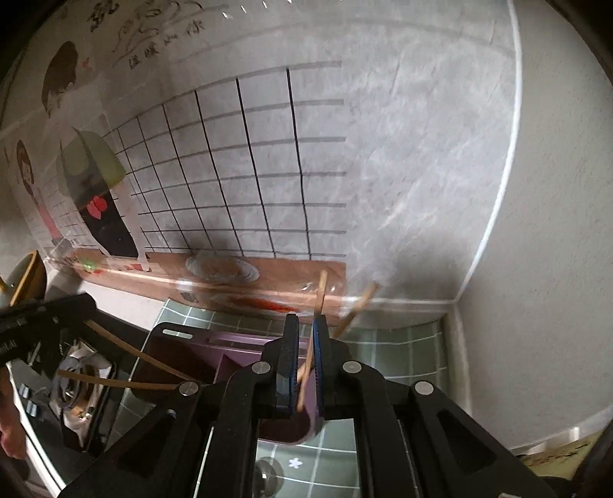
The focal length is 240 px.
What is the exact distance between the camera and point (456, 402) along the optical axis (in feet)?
0.589

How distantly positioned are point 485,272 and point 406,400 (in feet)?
0.663

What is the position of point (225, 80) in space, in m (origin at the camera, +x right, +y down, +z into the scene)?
(-0.064, -0.143, 0.139)

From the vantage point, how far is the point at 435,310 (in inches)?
10.58

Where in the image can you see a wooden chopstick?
(310, 358)

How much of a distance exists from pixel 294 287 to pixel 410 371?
7.24 inches

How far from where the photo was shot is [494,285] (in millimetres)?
170

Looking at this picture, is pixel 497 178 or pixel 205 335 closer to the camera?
pixel 497 178

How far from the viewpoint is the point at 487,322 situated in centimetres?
17.7

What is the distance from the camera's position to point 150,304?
0.388m

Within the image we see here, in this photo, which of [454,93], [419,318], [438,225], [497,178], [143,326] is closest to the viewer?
[454,93]

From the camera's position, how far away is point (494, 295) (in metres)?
0.169

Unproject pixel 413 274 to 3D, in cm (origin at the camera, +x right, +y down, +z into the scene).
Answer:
(12.2, 1.6, 24.6)

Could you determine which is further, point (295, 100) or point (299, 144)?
point (299, 144)

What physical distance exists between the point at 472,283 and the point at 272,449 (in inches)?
11.81

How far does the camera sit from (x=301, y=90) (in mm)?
141

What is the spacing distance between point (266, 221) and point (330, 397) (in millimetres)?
192

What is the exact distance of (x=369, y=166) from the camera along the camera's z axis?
0.174 meters
